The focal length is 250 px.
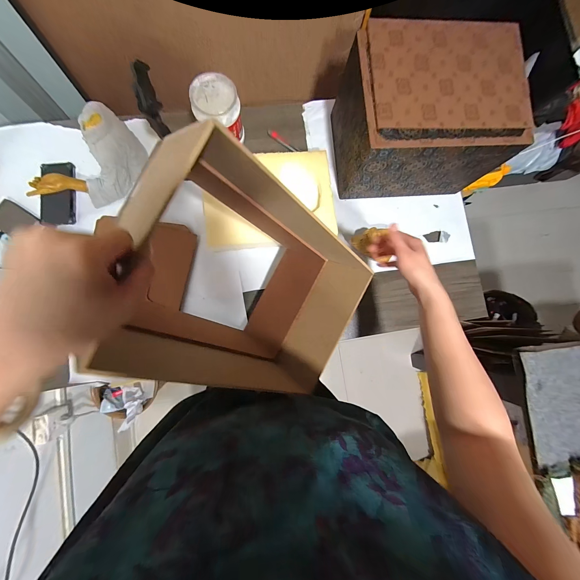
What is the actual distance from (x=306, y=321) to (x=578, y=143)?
1490 millimetres

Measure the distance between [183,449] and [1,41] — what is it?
1.061 metres

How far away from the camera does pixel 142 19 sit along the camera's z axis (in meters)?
0.661

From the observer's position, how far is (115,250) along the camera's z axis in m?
0.194

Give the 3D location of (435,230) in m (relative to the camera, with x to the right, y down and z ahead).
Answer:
(0.425, -0.175, 0.738)

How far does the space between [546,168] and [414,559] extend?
1.771 meters

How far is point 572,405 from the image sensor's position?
0.711 metres

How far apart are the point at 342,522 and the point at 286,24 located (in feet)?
3.425

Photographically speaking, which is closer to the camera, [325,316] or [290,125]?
[325,316]

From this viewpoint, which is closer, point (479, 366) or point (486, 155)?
point (479, 366)

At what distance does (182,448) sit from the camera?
8.80 inches

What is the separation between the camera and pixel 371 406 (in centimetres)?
134.8

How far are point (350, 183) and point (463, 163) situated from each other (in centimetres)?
25.6

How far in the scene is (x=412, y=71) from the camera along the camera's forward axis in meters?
0.518

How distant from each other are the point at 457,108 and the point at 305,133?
381 millimetres

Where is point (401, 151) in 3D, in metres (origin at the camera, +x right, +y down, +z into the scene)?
(0.231, -0.287, 0.524)

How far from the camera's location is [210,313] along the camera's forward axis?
2.172 ft

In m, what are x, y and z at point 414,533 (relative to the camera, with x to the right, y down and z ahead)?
(0.087, 0.169, 0.176)

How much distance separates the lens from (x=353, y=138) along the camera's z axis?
1.906 ft

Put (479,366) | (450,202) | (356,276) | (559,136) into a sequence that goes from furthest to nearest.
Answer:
(559,136) > (450,202) > (356,276) > (479,366)

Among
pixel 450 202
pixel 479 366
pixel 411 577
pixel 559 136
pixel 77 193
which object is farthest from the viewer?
pixel 559 136

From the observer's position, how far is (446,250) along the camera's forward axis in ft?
2.387
